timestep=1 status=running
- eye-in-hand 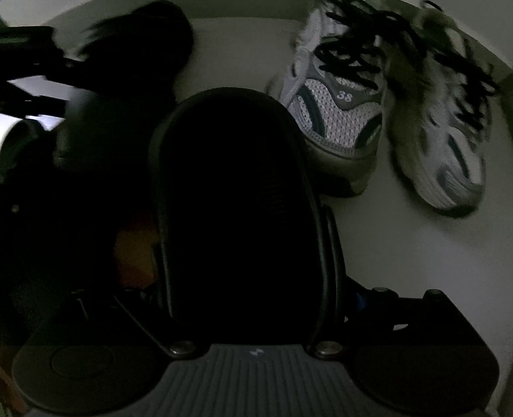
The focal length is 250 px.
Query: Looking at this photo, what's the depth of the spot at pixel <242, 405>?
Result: 39 millimeters
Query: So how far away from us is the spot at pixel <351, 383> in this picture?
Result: 42 millimeters
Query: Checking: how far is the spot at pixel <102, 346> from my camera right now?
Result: 51 millimeters
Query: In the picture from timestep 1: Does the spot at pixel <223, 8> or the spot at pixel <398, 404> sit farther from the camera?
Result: The spot at pixel <223, 8>
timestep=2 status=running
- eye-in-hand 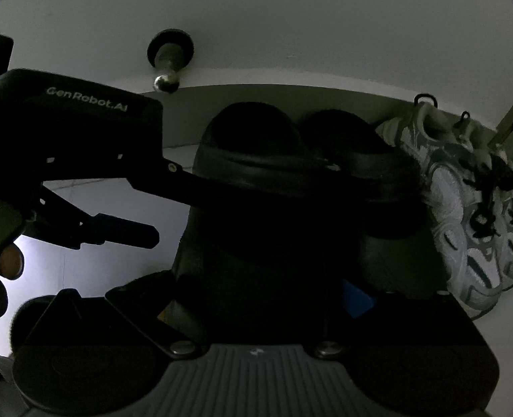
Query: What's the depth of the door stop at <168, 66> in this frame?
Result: 153 millimeters
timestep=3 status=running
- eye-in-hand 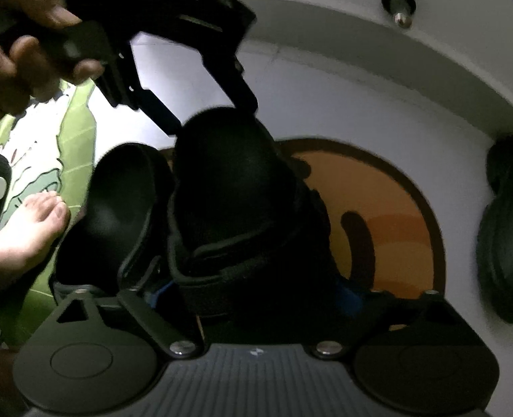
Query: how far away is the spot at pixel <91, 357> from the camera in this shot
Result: 45 millimeters
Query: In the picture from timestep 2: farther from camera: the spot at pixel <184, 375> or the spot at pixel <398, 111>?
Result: The spot at pixel <398, 111>
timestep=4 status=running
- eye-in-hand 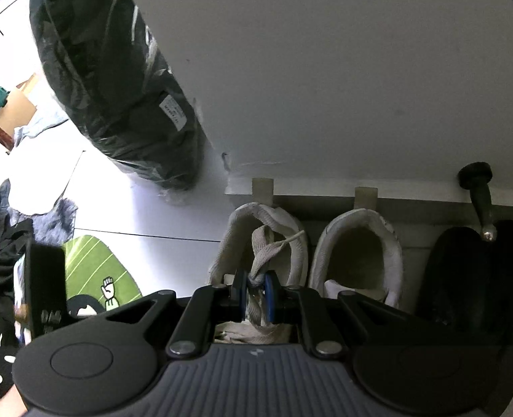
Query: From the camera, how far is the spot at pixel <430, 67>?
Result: 105 millimeters
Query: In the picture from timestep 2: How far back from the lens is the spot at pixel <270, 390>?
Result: 43 millimeters
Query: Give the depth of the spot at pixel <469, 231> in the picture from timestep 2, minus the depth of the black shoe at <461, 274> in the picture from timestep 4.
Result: -50 millimeters
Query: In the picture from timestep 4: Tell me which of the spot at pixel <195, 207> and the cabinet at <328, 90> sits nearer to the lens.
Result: The cabinet at <328, 90>
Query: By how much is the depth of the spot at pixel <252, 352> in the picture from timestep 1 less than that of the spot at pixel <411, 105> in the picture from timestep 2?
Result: 163 millimeters
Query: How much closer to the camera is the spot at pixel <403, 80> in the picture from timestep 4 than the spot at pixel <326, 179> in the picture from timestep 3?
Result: 97 millimeters
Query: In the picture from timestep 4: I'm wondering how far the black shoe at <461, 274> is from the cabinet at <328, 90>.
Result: 239 millimeters
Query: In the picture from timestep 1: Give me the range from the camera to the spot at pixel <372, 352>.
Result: 51 millimeters
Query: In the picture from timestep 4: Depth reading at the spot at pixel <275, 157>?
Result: 215 millimeters
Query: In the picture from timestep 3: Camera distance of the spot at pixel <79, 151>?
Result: 263 millimeters
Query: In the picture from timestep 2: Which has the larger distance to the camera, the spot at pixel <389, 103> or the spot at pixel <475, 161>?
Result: The spot at pixel <389, 103>
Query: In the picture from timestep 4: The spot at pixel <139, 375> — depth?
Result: 41 millimeters
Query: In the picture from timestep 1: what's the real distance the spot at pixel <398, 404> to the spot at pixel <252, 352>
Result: 38 millimeters
